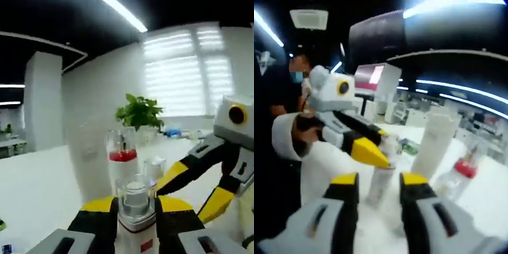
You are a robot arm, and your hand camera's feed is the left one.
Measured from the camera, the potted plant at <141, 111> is 96.8 centimetres away.
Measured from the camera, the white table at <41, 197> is 28.6 centimetres away.
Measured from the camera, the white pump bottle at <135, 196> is 10.1 centimetres away.
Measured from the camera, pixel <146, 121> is 96.7 centimetres away.
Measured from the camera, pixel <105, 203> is 9.5 centimetres away.
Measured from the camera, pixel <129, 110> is 98.7 centimetres away.
